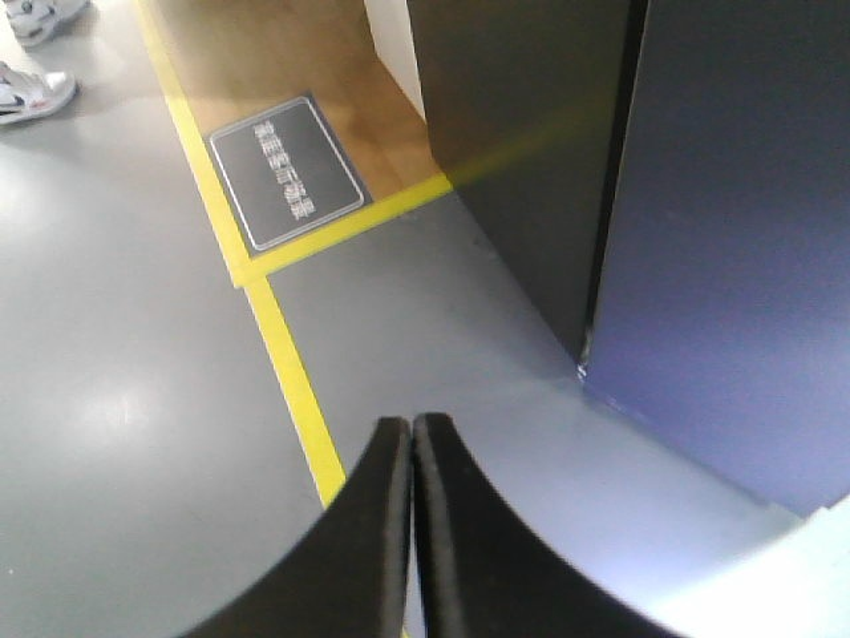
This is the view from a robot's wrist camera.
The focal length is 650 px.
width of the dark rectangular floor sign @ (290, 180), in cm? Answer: 28.7 centimeters
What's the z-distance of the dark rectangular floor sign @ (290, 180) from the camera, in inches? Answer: 60.0 inches
